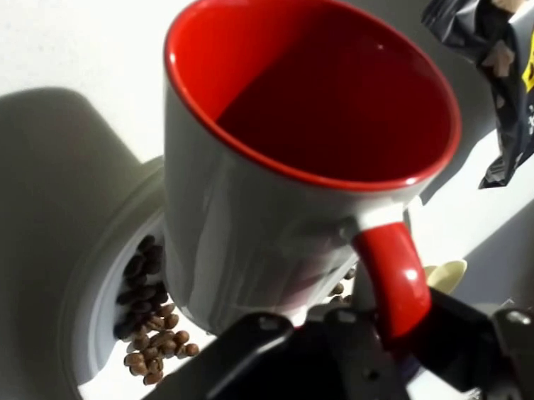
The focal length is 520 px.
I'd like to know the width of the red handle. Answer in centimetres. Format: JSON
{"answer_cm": 1.3}
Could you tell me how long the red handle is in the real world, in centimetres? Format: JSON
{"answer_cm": 2.7}
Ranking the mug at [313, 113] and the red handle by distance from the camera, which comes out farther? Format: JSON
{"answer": "mug"}
